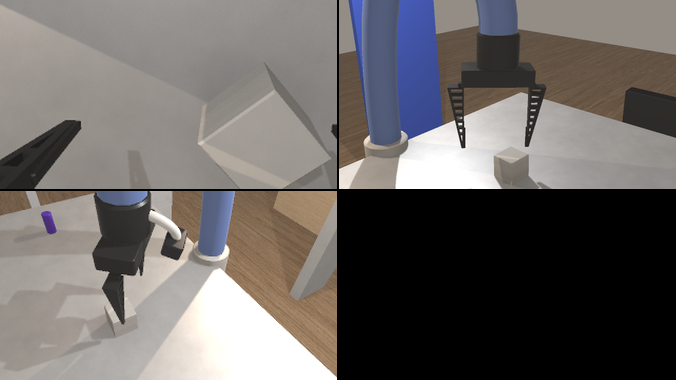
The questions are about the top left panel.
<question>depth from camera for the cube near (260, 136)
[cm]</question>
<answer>It's about 15.1 cm away.</answer>
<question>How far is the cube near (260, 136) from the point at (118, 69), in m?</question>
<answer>Best guess: 0.093 m.</answer>
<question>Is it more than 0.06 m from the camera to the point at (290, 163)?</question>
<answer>Yes</answer>
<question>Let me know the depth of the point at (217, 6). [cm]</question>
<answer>I'd say 17.5 cm.</answer>
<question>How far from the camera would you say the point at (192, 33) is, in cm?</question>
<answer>Approximately 18.3 cm.</answer>
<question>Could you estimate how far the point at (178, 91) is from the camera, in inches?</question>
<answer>Depth: 7.8 in.</answer>
